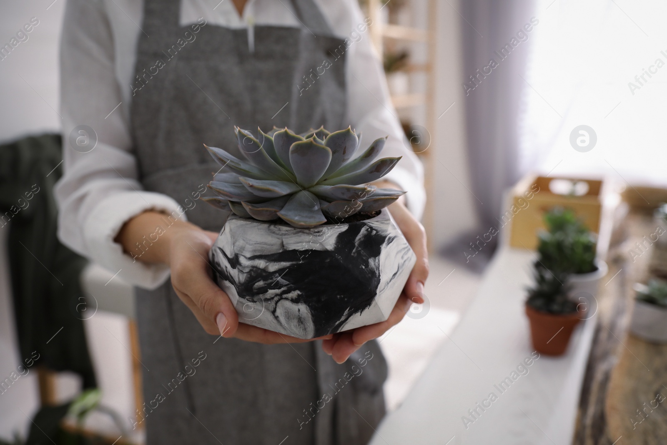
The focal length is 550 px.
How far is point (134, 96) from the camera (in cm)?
69.3
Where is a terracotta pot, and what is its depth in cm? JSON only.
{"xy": [551, 330], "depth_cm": 78.1}
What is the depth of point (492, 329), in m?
0.882
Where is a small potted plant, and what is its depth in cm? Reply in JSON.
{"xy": [308, 233], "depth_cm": 42.4}
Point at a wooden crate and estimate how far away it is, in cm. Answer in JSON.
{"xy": [545, 200], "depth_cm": 116.2}
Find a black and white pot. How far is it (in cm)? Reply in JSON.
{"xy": [313, 273], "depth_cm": 42.1}
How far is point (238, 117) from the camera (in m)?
0.734
